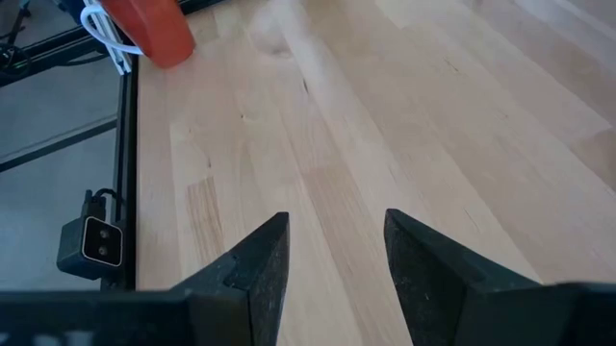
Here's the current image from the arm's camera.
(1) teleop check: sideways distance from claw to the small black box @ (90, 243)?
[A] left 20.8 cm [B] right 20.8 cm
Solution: [A]
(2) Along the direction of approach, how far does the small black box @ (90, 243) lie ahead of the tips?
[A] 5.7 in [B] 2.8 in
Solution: [A]
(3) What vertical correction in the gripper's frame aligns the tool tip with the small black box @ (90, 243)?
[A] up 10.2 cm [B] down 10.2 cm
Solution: [B]
